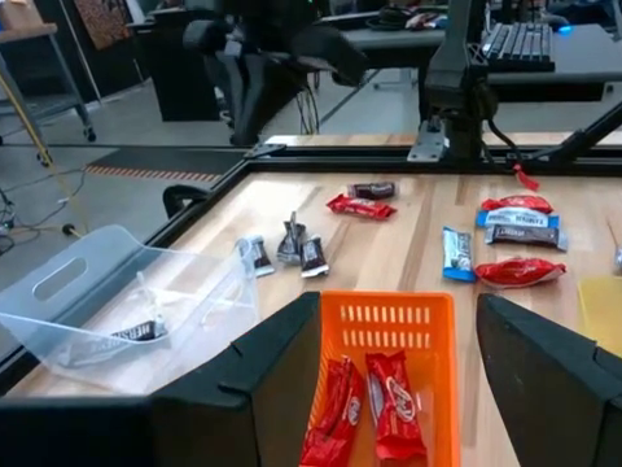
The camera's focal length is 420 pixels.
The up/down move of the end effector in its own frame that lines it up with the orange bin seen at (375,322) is 132 millimeters down.
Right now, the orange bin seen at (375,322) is 250 millimeters from the gripper tips.
